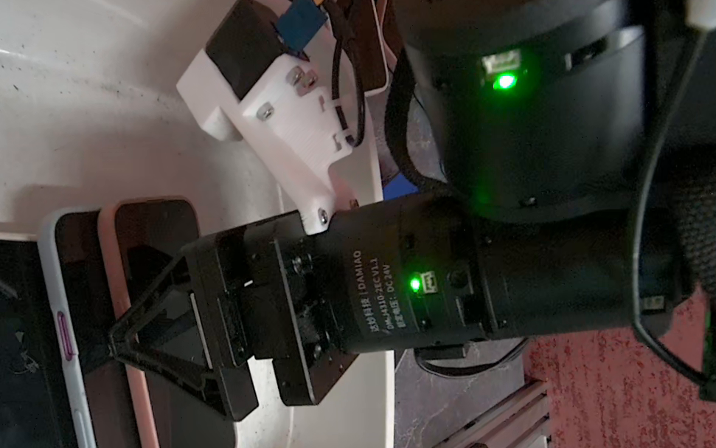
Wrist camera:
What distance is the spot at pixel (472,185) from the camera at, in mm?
152 mm.
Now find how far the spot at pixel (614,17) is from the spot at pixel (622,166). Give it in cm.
approx 3.5 cm
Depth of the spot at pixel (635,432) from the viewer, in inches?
Somewhere near 27.6 in.
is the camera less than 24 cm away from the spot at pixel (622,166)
Yep.
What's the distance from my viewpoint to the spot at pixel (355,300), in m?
Approximately 0.190 m.
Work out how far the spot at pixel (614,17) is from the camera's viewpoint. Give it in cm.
It's 12.3 cm away.
